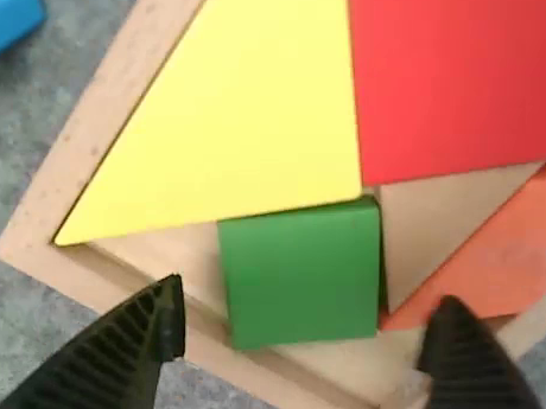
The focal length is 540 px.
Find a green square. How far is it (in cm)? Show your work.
Location: (302, 268)
Edges: (227, 284), (380, 265)
Apparent size = sqrt((380 - 227)^2 + (284 - 265)^2) = 154 px
Real size ≈ 4.0 cm
Depth = focal length * real size / apparent size = 540 * 4.0 / 154 = 14.0 cm
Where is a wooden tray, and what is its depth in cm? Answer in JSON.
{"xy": [357, 390], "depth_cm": 16.7}
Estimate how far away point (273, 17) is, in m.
0.117
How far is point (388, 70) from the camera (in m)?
0.119
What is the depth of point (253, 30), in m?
0.118
